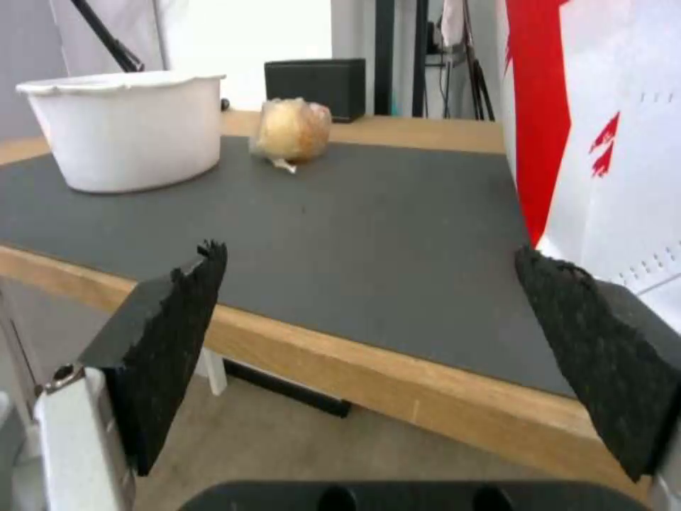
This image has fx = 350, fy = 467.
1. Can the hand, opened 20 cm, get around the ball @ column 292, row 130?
Yes.
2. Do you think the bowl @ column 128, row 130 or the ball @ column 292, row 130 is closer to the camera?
The bowl.
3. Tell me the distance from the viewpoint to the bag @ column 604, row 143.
Approx. 0.172 m.
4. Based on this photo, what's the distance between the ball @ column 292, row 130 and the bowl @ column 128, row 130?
Approx. 0.191 m.
